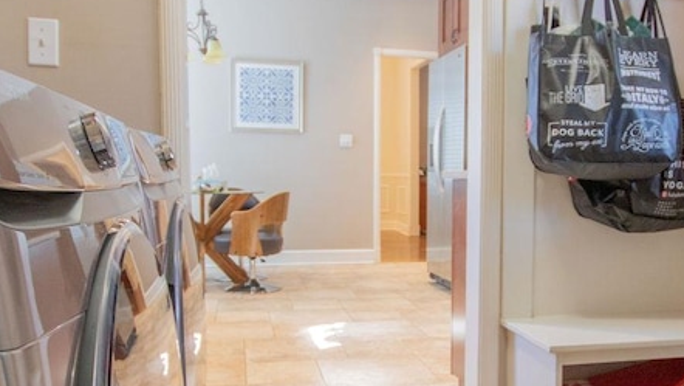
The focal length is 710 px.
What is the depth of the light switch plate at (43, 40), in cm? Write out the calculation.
Edges: (43, 18), (43, 68)
Physical span ≈ 12.9 cm
Apparent span = 68 − 18 = 50 px
Depth = focal length × physical span / apparent span = 710 × 12.9 / 50 = 183.2 cm
